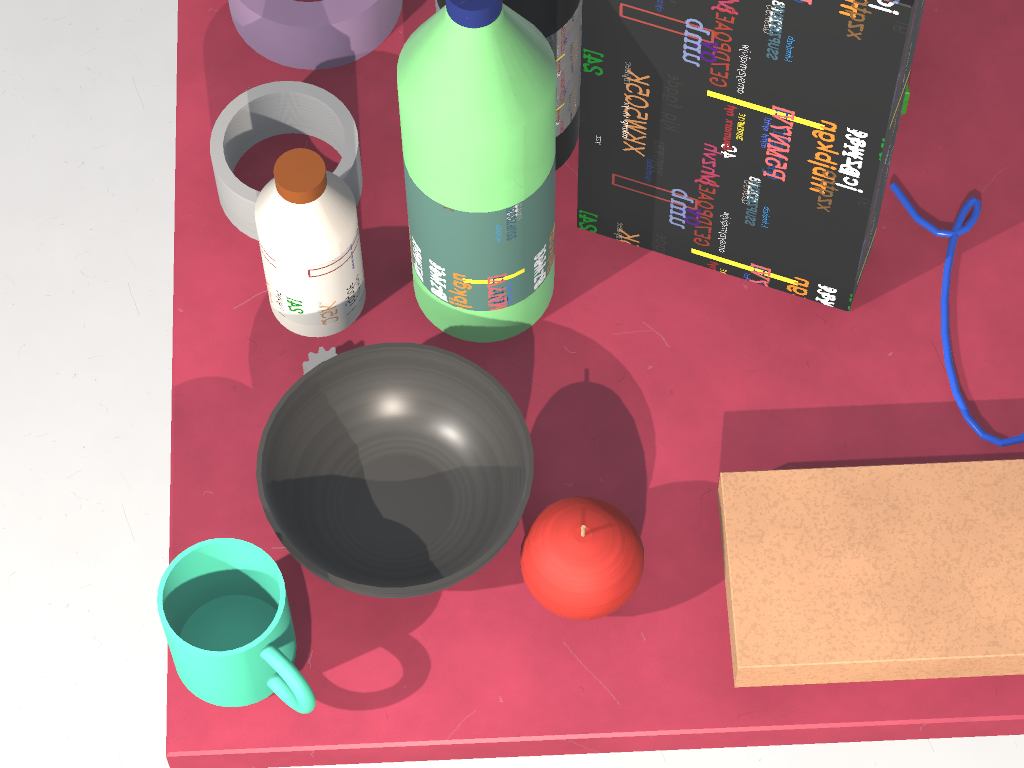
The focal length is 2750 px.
**Are the camera and the bottle seen at (479, 168) separated by more than 0.8 meters? Return JSON.**
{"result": true}

**The bottle seen at (479, 168) and the mug seen at (230, 615): distance? I need it in m. Round it. Return JSON.**
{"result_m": 0.3}

**Say whether the point at (29, 714) sits closer to the lens than the mug seen at (230, 615) does. Return JSON.**
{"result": false}

**How much is the distance from the point at (29, 714) to the point at (360, 189)? I need it in m. Round it. Return JSON.**
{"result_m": 0.9}

